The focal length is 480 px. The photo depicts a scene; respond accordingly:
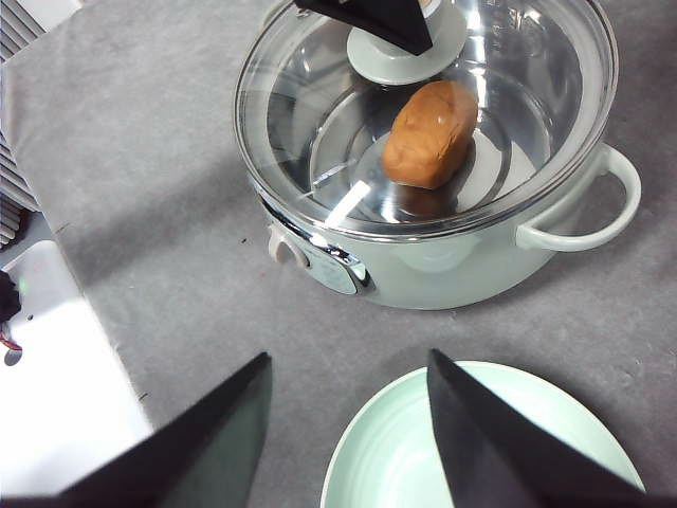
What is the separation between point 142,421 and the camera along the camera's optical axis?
0.396m

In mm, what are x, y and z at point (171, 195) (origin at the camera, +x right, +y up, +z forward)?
(-180, 59, 493)

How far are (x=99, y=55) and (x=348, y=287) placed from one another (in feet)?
1.682

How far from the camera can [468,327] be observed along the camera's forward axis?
0.369 m

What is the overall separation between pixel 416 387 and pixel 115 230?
34.2 centimetres

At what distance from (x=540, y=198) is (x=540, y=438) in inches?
7.75

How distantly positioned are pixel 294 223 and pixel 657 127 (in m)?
0.323

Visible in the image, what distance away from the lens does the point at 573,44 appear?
0.306 meters

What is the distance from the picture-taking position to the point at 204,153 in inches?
19.94

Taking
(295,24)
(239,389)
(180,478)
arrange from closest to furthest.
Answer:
(180,478), (239,389), (295,24)

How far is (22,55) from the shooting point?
0.658 metres

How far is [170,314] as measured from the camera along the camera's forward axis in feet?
1.423

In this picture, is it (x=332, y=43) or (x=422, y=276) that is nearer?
(x=422, y=276)

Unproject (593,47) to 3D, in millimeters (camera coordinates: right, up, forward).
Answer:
(149, 124, 291)

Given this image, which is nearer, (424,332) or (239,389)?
(239,389)

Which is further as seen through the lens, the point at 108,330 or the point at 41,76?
the point at 41,76

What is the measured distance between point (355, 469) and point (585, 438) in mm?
152

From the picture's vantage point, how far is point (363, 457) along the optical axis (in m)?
0.336

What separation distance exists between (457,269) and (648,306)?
161 millimetres

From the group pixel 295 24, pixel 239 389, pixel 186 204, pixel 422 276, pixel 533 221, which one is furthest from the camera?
pixel 186 204

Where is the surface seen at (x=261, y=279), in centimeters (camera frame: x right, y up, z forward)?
(-7.7, -2.4, 42.8)

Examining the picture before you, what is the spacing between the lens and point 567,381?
0.339m

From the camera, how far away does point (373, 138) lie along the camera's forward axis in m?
0.427
